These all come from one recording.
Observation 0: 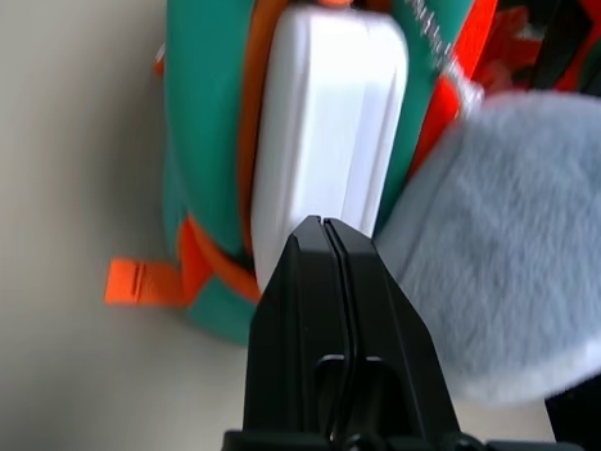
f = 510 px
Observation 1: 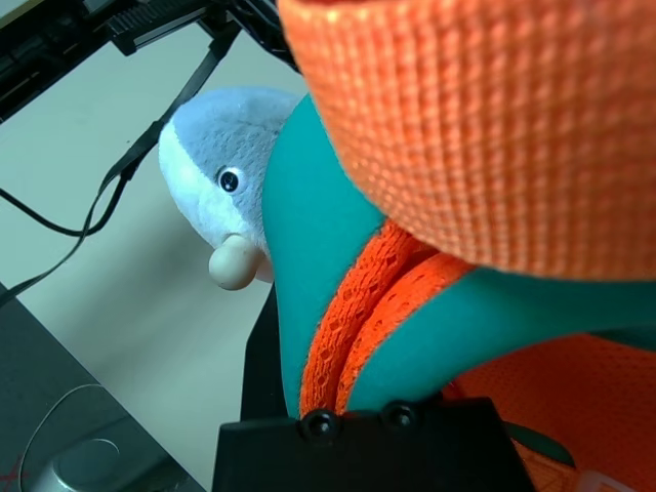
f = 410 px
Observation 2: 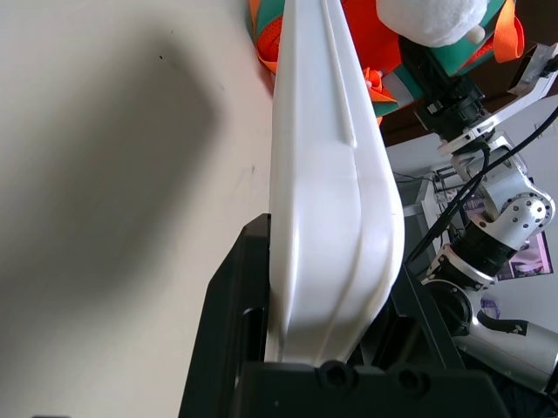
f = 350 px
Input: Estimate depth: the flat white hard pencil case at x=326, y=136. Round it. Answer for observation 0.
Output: roughly 5 in
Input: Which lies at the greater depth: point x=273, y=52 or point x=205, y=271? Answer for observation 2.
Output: point x=273, y=52
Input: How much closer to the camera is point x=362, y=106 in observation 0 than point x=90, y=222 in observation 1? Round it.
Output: 13 in
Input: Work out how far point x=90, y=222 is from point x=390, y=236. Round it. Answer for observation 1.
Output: roughly 19 in
